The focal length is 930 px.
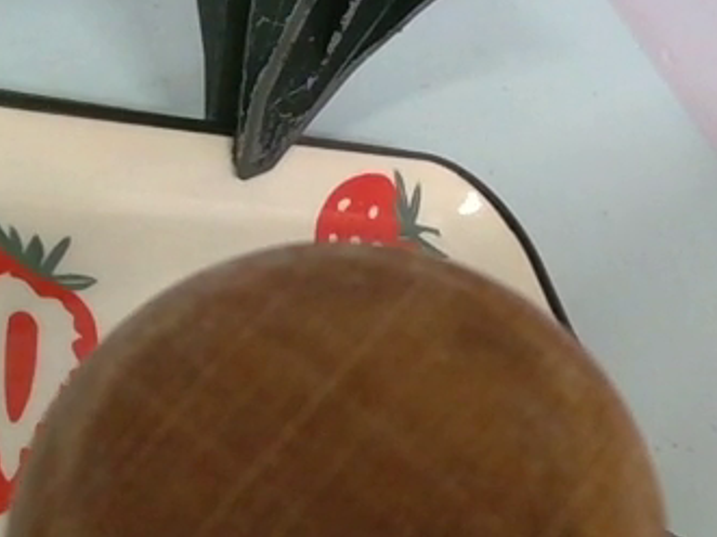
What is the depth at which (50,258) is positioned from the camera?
21.9 centimetres

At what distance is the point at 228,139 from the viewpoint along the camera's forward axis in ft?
0.865

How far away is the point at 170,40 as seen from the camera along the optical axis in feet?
0.974

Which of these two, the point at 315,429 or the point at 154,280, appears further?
the point at 154,280

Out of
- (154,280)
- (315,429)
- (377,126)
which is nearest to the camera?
(315,429)

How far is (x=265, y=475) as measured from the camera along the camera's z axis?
0.062 metres

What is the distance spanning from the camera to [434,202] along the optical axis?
0.331m

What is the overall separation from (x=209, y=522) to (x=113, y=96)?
0.225 metres

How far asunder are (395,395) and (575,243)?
1.187 feet

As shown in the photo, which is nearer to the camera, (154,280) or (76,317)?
(76,317)

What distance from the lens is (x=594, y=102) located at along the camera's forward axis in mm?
516

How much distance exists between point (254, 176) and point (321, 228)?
1.25 inches

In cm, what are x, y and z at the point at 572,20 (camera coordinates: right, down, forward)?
(12.8, -14.8, 55.9)

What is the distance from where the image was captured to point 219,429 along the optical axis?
65 millimetres

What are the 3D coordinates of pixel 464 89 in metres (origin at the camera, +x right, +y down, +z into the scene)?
(0.047, -0.080, 0.418)

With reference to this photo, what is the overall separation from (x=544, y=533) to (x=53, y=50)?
23.6 centimetres

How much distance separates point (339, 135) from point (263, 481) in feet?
0.911

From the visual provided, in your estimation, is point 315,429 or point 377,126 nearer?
point 315,429

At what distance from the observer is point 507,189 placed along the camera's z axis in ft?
1.305

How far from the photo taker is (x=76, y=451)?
67 mm

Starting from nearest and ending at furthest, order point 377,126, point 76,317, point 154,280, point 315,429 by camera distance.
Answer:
point 315,429 → point 76,317 → point 154,280 → point 377,126

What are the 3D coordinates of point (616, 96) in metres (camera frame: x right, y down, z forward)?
(0.150, -0.100, 0.543)
